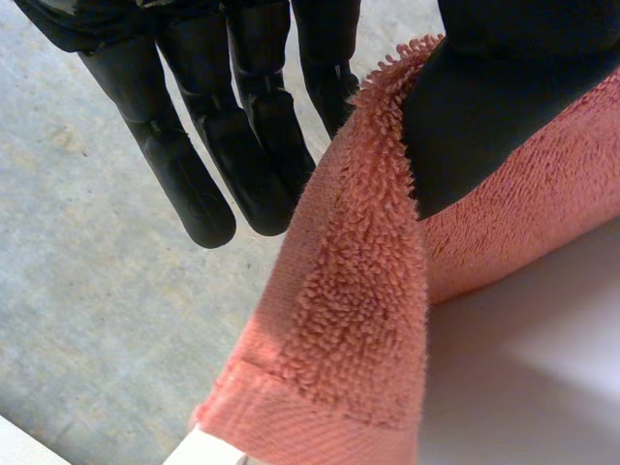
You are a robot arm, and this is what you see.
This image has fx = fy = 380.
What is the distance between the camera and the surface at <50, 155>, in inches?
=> 20.3 in
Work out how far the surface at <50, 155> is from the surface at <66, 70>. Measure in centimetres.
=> 12.0 cm
